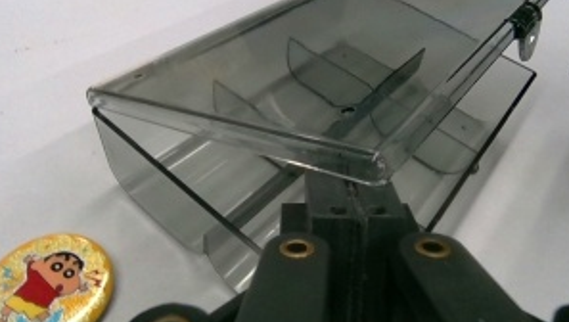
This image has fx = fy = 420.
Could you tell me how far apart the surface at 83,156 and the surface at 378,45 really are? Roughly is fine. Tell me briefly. Somewhere around 184 mm.
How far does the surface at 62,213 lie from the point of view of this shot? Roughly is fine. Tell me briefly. About 176 mm from the camera.
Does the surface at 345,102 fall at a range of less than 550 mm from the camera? yes
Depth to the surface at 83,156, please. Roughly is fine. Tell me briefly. The depth is 196 mm.
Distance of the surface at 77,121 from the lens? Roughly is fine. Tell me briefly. Its depth is about 210 mm.
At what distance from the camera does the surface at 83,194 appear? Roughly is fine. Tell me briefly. That's 183 mm.
